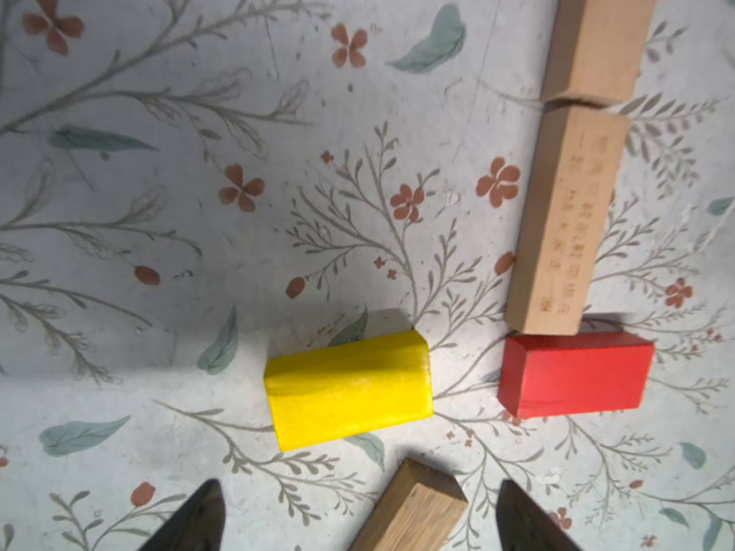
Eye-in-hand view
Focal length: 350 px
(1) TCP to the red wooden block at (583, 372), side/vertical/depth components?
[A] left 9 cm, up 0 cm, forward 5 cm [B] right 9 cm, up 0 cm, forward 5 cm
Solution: B
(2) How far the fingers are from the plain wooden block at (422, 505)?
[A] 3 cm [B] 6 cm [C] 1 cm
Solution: B
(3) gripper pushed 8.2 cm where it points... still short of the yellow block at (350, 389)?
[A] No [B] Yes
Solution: A
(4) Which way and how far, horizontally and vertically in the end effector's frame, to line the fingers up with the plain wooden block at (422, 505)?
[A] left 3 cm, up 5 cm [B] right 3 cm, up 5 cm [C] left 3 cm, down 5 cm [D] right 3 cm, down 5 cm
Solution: D
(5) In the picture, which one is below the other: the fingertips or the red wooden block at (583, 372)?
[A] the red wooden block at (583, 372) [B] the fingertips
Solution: B
